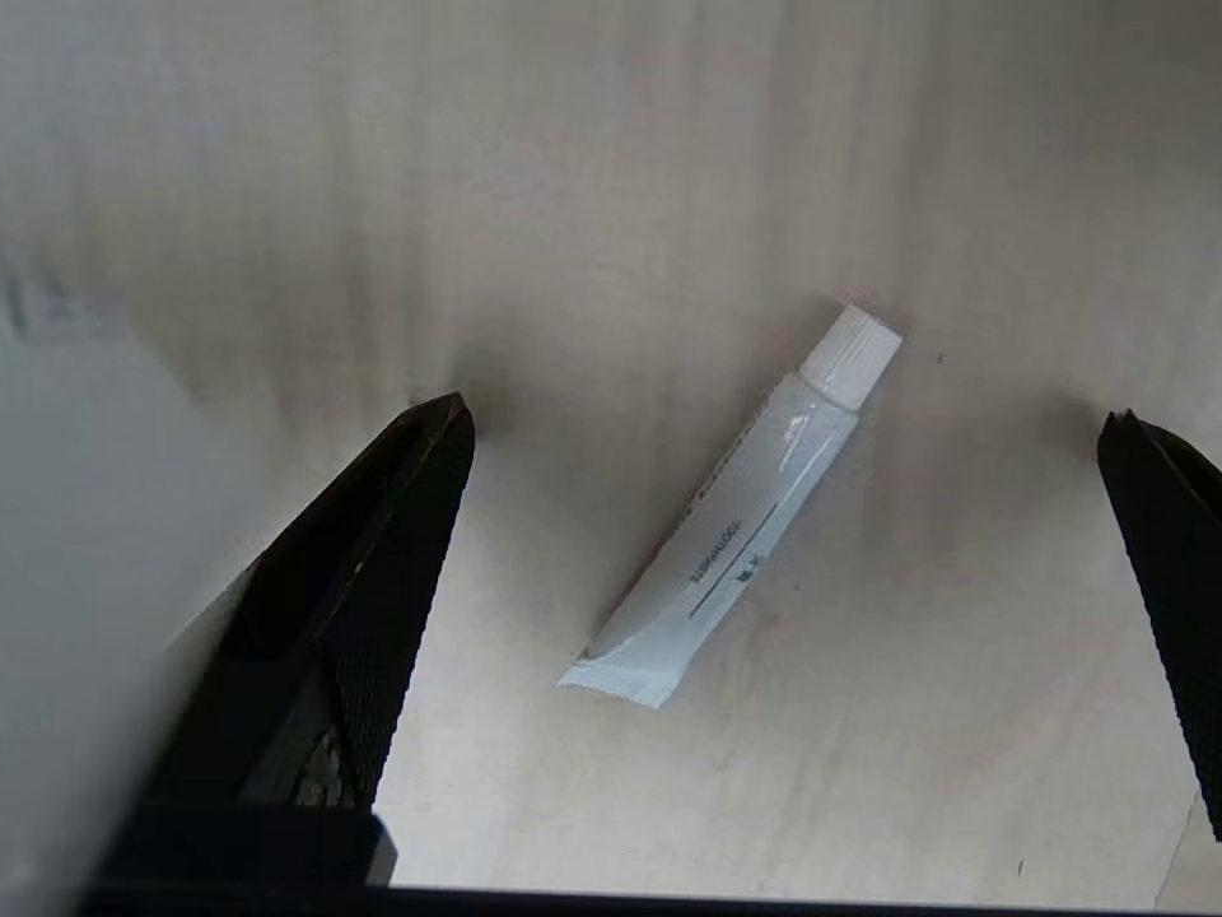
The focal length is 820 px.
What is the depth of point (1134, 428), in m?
0.115
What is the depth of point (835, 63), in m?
0.110
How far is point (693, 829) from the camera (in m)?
0.156
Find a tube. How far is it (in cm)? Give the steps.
Position in the image: (738, 511)
Edges: (611, 694), (882, 321)
Apparent span = √((882 − 611)² + (694 − 321)²) = 461 px
Physical span ≈ 7.8 cm
Depth = focal length × physical span ÷ apparent span = 820 × 7.8 ÷ 461 = 13.9 cm
